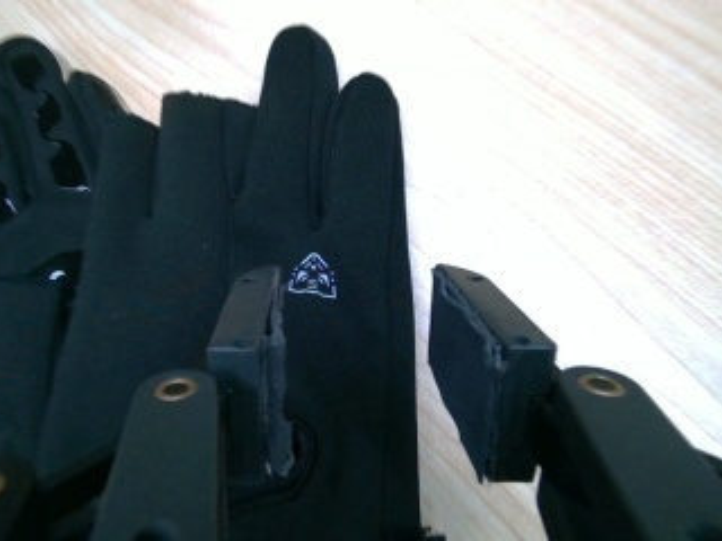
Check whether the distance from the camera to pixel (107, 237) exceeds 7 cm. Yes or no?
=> yes
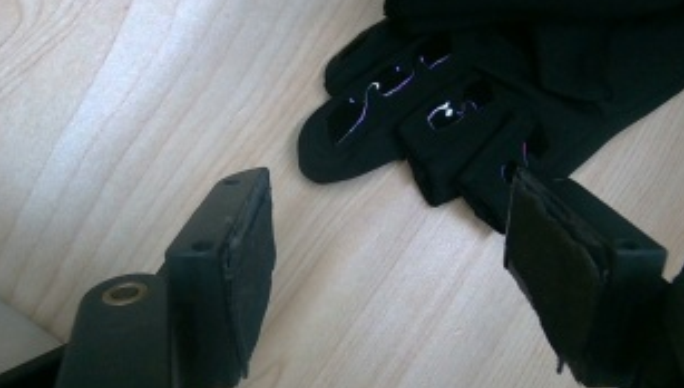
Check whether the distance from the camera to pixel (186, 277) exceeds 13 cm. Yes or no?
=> no
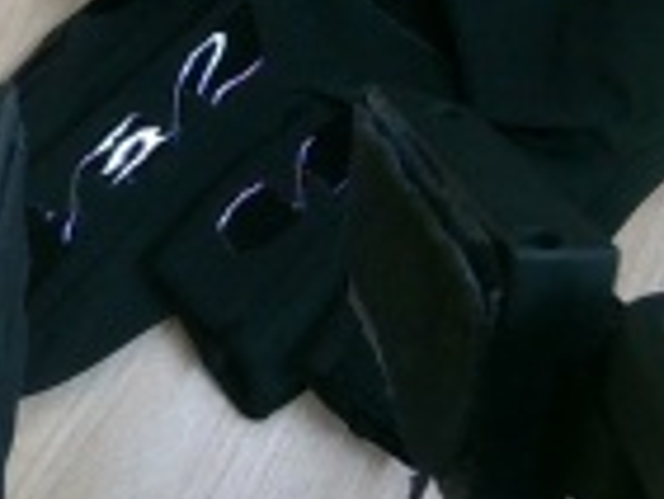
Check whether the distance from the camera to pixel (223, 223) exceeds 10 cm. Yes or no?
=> yes
